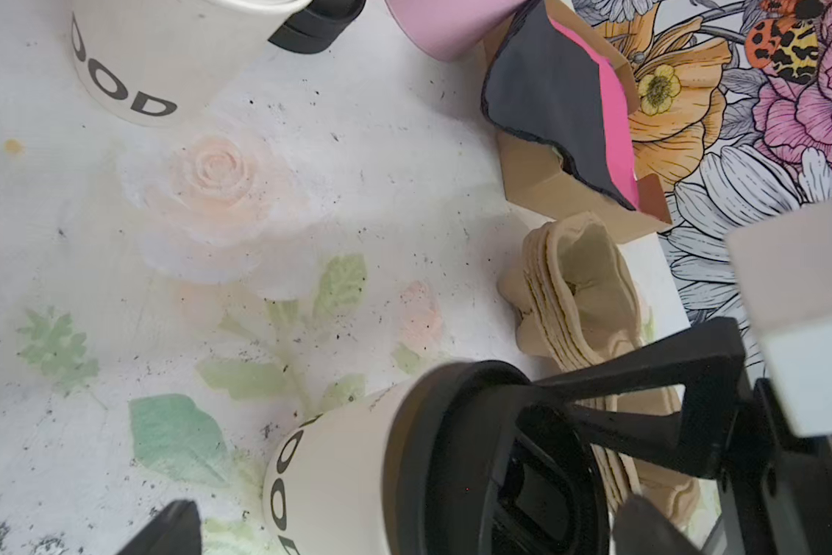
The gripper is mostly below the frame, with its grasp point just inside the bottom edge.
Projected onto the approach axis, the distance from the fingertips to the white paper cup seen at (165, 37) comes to 5.8 in.
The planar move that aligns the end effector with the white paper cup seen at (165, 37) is 3.8 in left and 2.7 in up.
